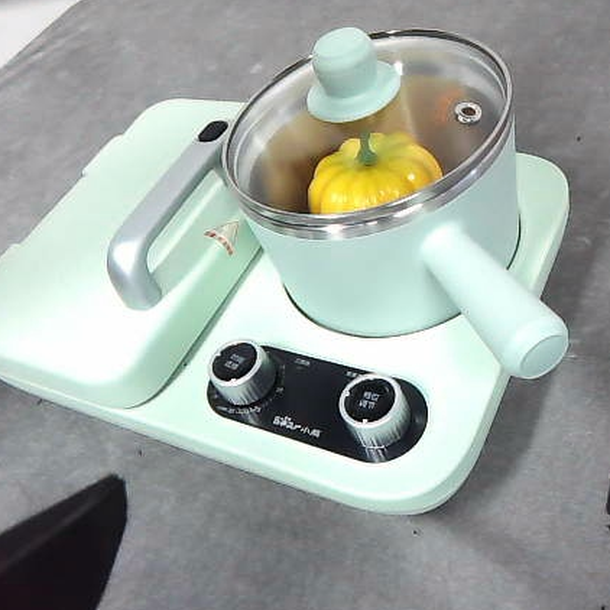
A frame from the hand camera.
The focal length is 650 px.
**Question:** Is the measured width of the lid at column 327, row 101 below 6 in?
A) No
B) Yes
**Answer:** B

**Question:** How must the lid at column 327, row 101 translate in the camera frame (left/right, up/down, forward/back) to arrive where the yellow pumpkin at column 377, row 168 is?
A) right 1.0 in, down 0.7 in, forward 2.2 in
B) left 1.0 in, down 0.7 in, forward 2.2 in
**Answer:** A

